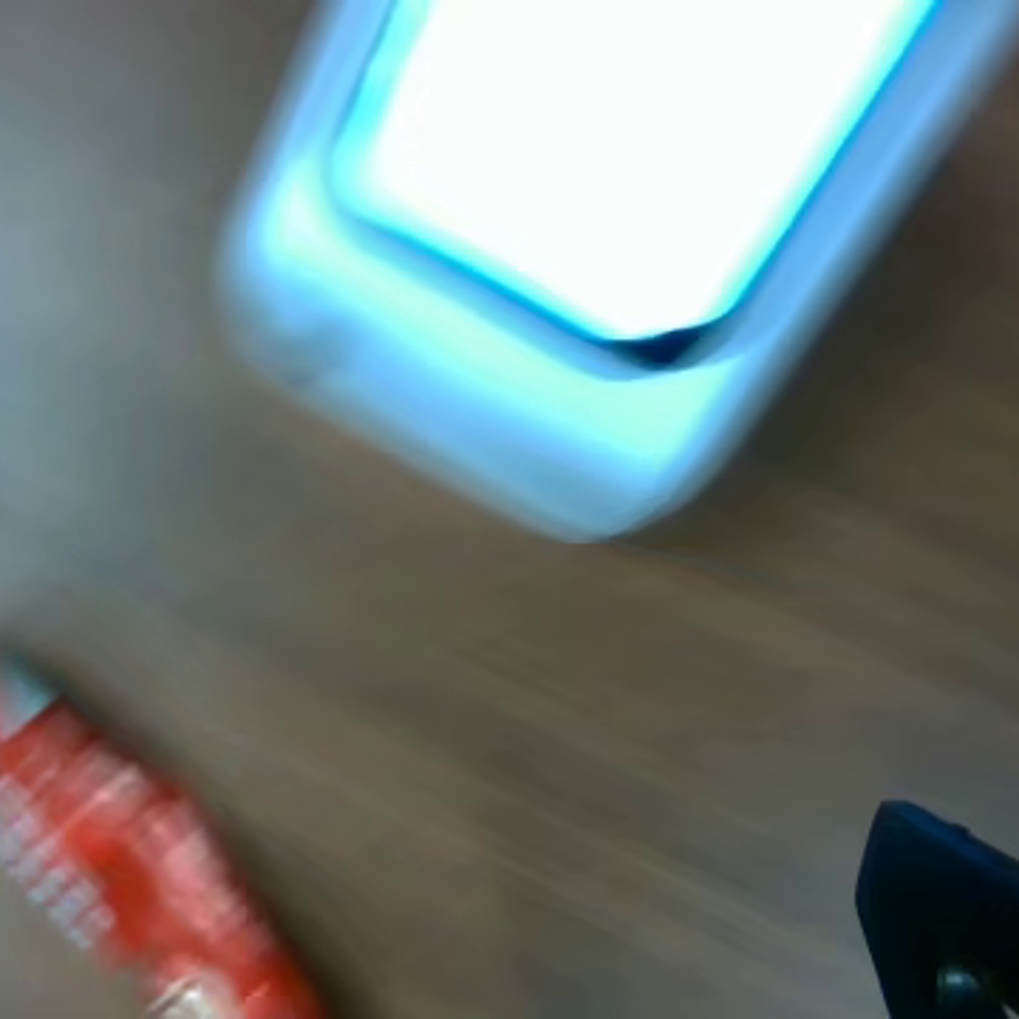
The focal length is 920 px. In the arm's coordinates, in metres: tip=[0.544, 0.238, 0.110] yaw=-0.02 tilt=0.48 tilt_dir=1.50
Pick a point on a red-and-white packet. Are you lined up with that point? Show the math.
Red-and-white packet: pixel (103, 844)
Going straight down, the gripper lands at: (406, 679)
Offset right in the image ≈ -0.070 m
Offset up in the image ≈ -0.039 m
Image right, in the arm's axes = (cos(yaw), sin(yaw)) = (cos(-0.02), sin(-0.02)) = (1.000, -0.020)
Image up, in the arm's axes = (-sin(yaw), cos(yaw)) = (0.020, 1.000)
Move = offset right * image right + offset up * image up = -0.070 * (1.000, -0.020) + (-0.039) * (0.020, 1.000) = (-0.071, -0.038) m
New position = tip + move = (0.544, 0.238) + (-0.071, -0.038) = (0.473, 0.200) m
Length of the move = sqrt((-0.071)^2 + (-0.038)^2) = 0.081 m
Lined up (within 0.02 m)? 0.081 >= 0.02, so no
